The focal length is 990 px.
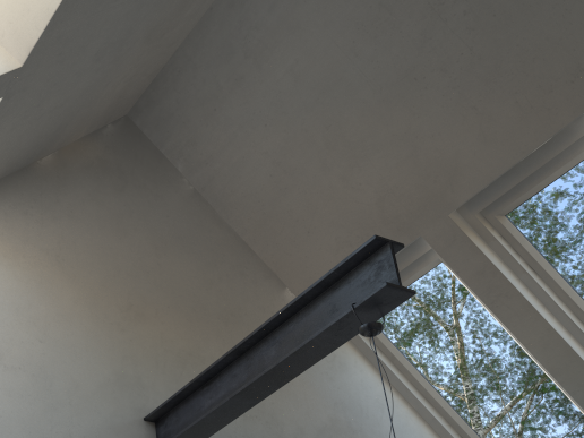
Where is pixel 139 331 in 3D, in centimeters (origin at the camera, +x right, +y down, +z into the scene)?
(-73, 53, 479)

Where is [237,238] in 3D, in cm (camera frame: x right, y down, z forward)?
(-30, 10, 563)

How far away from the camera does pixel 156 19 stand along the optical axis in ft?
15.3

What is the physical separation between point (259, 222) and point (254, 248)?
17 centimetres

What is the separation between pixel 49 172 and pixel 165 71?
0.86 m

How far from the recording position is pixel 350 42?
4.94 metres

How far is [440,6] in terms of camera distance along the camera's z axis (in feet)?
15.4

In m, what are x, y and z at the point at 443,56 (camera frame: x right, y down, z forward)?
(0.65, -0.70, 4.79)

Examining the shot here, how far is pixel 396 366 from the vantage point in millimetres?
5756

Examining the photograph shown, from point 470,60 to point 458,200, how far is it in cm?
66

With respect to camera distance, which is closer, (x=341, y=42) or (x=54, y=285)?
(x=54, y=285)

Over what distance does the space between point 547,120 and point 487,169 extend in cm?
34

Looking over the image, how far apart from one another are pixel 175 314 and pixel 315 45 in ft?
4.72

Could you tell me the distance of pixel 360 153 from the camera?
514 cm

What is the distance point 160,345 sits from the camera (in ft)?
15.8

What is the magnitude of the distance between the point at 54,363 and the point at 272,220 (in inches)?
64.4

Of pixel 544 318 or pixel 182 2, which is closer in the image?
pixel 182 2

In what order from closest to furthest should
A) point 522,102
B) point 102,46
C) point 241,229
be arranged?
point 102,46
point 522,102
point 241,229

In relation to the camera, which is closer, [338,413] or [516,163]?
[516,163]

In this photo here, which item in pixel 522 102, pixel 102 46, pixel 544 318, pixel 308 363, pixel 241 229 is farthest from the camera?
pixel 241 229

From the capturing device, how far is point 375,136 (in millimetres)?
5076

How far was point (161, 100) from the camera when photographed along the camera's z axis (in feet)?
18.0

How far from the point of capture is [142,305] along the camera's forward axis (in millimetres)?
4894
